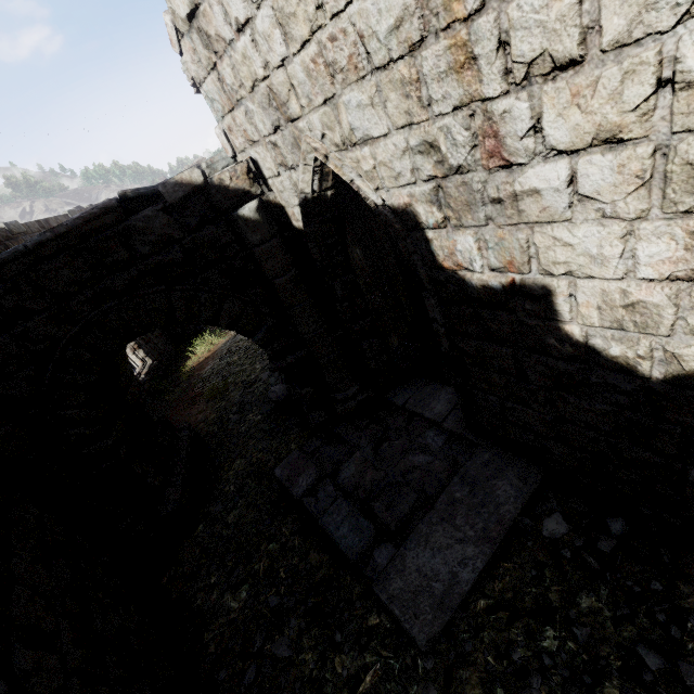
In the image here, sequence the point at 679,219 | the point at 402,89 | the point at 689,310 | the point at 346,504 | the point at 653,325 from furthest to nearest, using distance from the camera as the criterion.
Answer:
1. the point at 346,504
2. the point at 402,89
3. the point at 653,325
4. the point at 689,310
5. the point at 679,219

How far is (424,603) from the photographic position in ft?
11.9

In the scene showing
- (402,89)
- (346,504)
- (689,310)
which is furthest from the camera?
(346,504)

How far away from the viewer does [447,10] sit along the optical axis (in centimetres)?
201

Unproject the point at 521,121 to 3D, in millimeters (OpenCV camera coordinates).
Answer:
(1052, -1360, 2098)

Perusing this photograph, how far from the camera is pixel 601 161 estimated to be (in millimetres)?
1936

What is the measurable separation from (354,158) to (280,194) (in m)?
1.71

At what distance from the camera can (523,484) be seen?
4129 millimetres

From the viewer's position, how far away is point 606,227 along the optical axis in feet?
6.95

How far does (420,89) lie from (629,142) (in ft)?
4.44

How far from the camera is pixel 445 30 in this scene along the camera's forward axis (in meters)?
2.09

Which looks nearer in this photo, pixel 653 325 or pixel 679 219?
pixel 679 219

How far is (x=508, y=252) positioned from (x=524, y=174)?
23.7 inches

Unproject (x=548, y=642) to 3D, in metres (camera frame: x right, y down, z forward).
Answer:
(1.78, 2.62, 3.07)

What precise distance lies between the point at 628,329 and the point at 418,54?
2.34m

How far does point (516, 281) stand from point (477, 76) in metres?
1.45

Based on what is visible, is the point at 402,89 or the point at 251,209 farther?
the point at 251,209

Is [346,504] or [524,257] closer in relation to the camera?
[524,257]

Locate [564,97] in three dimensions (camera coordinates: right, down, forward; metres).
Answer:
(1.18, -1.35, 1.88)

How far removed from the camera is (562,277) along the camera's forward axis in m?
2.53

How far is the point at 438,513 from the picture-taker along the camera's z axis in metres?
4.27

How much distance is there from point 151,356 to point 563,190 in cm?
1474

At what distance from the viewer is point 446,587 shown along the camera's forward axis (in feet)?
12.0
